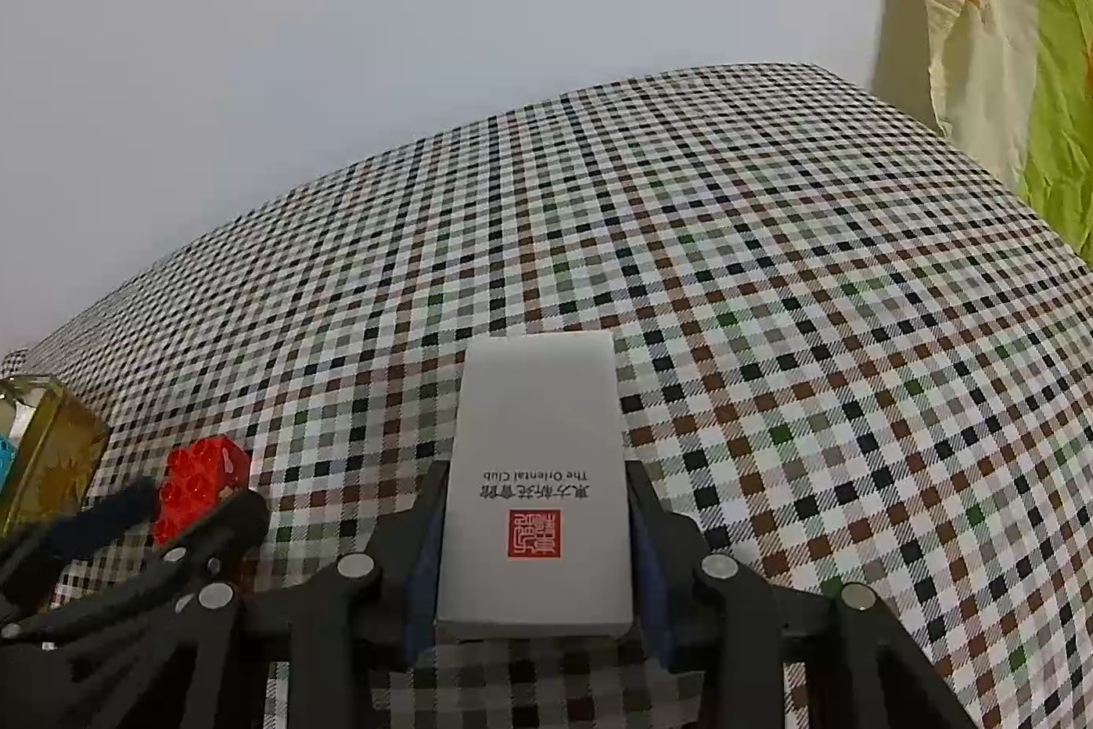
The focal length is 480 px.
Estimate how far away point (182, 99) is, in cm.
25.5
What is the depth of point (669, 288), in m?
0.184
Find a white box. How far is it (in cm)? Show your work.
Location: (539, 483)
Edges: (447, 485), (627, 483)
Apparent size = sqrt((627 - 447)**2 + (485 - 483)**2) = 180 px
True size ~ 4.2 cm
Distance = focal length * true size / apparent size = 480 * 4.2 / 180 = 11.2 cm
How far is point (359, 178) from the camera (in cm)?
32.9
